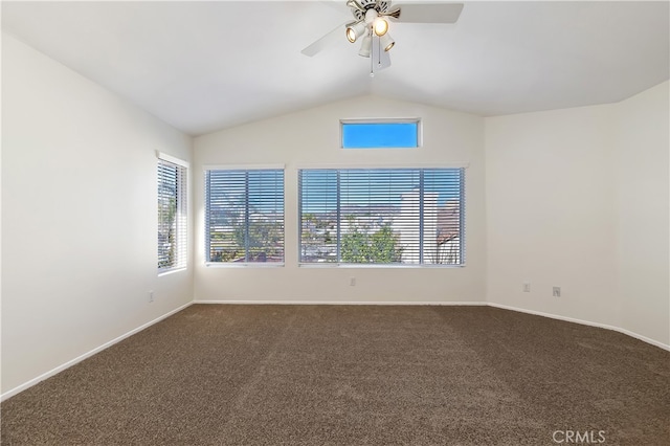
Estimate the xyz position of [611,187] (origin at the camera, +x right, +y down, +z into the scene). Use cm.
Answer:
(325, -41, 313)

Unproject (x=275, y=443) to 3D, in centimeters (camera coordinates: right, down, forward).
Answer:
(-33, 122, 148)

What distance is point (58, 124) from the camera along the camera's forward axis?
7.16 feet

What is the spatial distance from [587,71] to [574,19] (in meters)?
0.85

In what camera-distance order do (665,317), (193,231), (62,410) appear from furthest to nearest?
(193,231), (665,317), (62,410)

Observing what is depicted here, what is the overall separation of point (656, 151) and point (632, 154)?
0.22 meters

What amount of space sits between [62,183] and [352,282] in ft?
10.8

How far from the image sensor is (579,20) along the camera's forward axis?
2.07 meters

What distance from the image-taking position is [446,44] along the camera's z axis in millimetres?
2555

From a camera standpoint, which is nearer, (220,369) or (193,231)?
(220,369)

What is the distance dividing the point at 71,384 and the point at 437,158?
451 cm

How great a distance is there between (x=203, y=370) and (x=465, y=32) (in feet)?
12.0

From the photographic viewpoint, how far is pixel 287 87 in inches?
128

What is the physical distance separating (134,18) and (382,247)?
3.54 meters

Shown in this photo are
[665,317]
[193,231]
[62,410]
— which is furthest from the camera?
[193,231]

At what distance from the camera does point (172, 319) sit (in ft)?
11.1

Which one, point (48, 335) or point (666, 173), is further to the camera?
point (666, 173)

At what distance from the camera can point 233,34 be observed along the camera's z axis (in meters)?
2.24

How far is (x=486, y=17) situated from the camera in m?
2.15

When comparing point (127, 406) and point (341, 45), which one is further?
point (341, 45)

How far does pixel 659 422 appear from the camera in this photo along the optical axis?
1.63m

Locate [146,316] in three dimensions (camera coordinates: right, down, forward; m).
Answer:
(-2.21, 1.10, 3.13)

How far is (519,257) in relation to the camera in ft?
12.0
